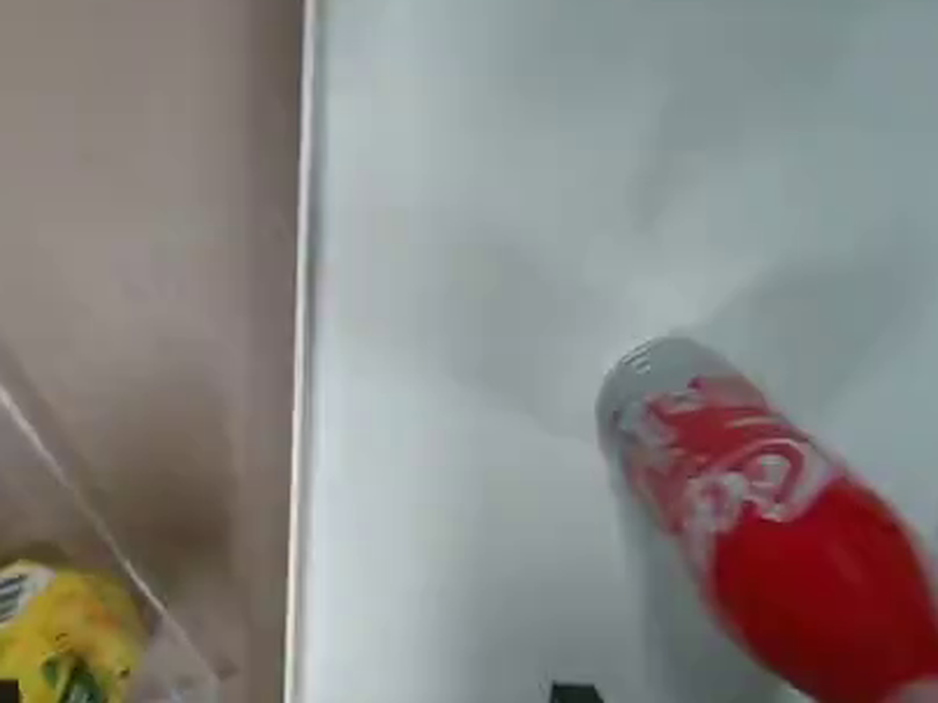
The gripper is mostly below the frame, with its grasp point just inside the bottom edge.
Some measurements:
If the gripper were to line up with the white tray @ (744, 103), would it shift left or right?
Right.

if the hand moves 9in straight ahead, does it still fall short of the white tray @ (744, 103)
No.

